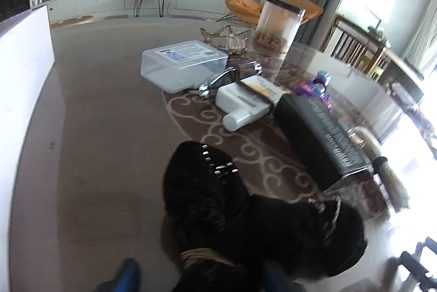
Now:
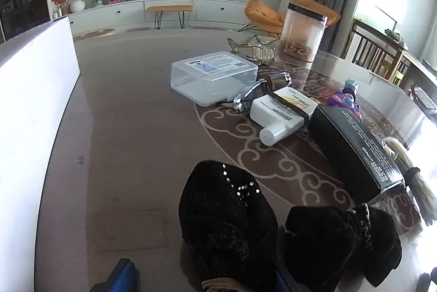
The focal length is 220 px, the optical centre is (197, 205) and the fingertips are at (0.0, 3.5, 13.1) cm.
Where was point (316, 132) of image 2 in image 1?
[281, 119]
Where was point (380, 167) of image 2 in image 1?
[343, 154]
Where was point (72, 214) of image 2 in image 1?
[43, 198]
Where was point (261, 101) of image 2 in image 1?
[227, 88]
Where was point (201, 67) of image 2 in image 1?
[170, 56]
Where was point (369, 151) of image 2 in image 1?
[333, 138]
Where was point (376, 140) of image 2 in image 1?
[342, 128]
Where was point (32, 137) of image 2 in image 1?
[6, 124]
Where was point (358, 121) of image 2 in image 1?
[325, 109]
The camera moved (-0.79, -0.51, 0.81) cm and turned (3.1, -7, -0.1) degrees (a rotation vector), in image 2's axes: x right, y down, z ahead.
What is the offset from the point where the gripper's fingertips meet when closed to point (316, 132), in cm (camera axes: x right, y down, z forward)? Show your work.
Same point in image 1: (281, 119)
Lens distortion: too large to triangulate
Depth by eye ≈ 19.2 cm
Right of the camera ≈ 12.1 cm
Down from the camera ≈ -7.4 cm
Offset = (right, down, depth) − fingertips = (12.1, -7.4, 19.2) − (0.0, 3.5, 13.1) = (12.1, -10.9, 6.1) cm
Between the fingers? no
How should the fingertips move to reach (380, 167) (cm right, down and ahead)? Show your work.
Same point in image 1: (343, 154)
Lens distortion: too large to triangulate
Depth by eye ≈ 14.3 cm
Right of the camera ≈ 16.2 cm
Down from the camera ≈ -3.3 cm
Offset = (right, down, depth) − fingertips = (16.2, -3.3, 14.3) − (0.0, 3.5, 13.1) = (16.2, -6.8, 1.2) cm
Between the fingers? no
